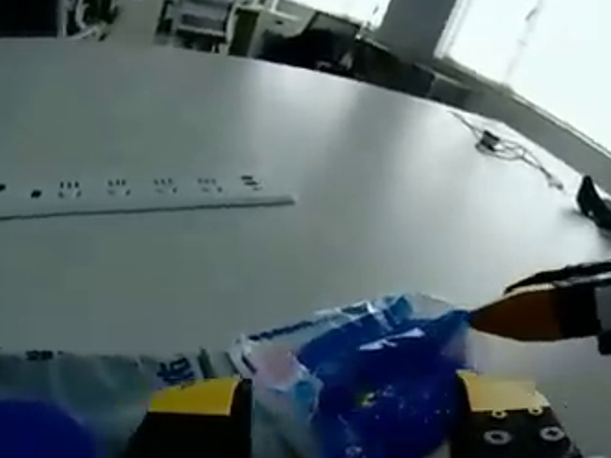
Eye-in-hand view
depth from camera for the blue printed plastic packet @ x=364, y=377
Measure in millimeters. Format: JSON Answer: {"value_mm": 183}
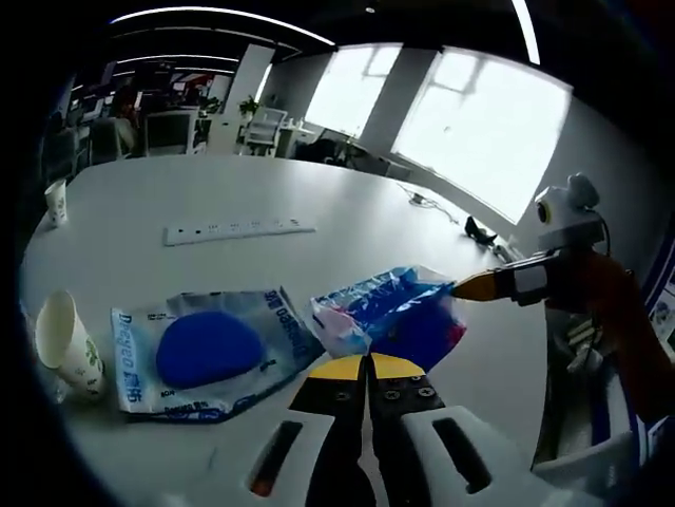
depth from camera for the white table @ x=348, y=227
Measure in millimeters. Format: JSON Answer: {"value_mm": 508}
